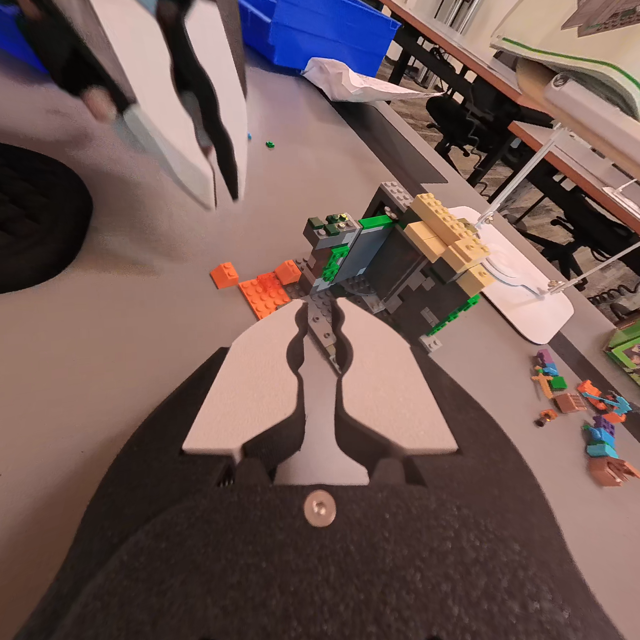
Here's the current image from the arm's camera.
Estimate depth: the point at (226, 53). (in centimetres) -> That's 14.7 centimetres.
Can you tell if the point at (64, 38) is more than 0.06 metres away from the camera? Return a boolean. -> True
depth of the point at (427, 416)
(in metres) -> Roughly 0.071 metres from the viewpoint.
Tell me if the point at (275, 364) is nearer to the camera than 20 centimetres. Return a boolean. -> True
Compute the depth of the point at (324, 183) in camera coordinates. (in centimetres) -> Somewhere near 34.7 centimetres.
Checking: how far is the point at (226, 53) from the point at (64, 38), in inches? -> Approximately 2.8 inches.
